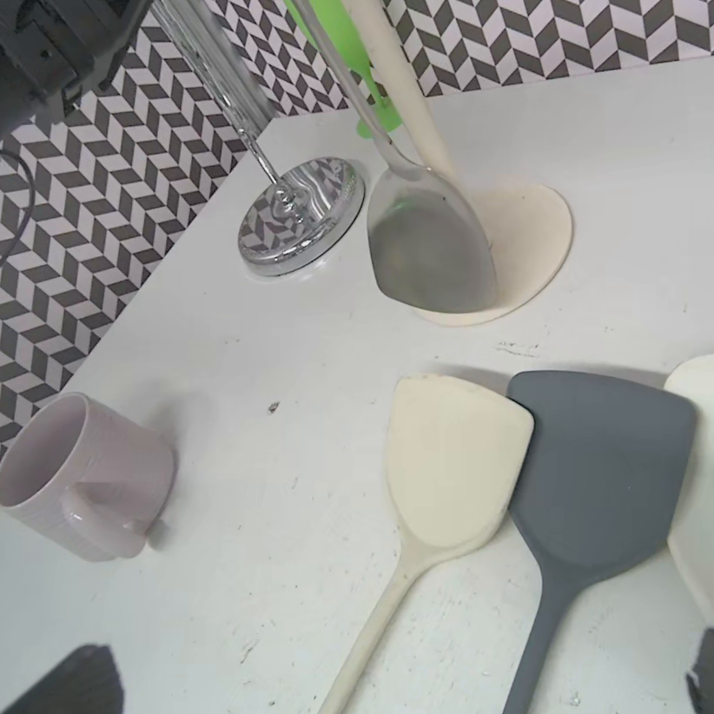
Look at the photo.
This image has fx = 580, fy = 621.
Operator: Estimate depth: the lilac mug at (83, 476). No need to be exact. Reply in plain English.
Robot: About 0.41 metres.
Operator: To pick up the lilac mug at (83, 476), how wide is it across? No need to be exact. Reply in plain English.
Robot: Looks like 0.13 metres.
